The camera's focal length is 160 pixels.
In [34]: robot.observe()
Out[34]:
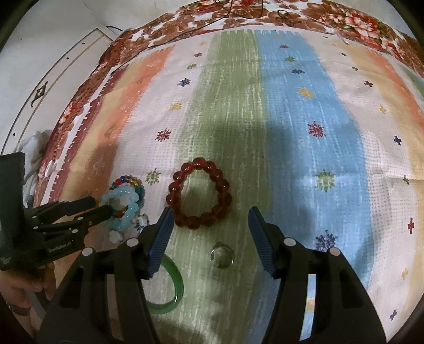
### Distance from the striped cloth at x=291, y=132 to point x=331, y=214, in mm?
95

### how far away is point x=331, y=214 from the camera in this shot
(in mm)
114

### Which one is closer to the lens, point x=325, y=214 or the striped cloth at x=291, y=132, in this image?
point x=325, y=214

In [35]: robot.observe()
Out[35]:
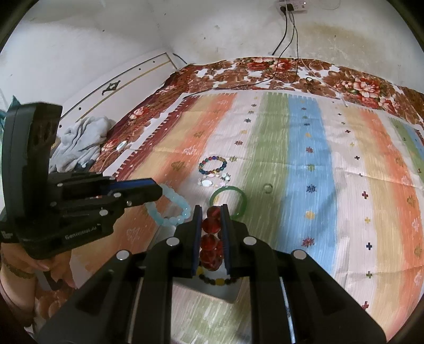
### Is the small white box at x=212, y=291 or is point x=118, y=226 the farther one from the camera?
point x=118, y=226

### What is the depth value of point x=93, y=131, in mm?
556

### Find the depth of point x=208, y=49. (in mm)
935

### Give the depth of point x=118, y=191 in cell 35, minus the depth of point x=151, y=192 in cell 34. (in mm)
-51

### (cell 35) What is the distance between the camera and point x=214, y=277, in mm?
219

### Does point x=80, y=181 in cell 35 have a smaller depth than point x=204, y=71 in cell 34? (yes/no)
Yes

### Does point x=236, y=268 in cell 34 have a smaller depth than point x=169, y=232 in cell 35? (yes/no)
Yes

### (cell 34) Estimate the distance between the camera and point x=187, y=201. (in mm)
162

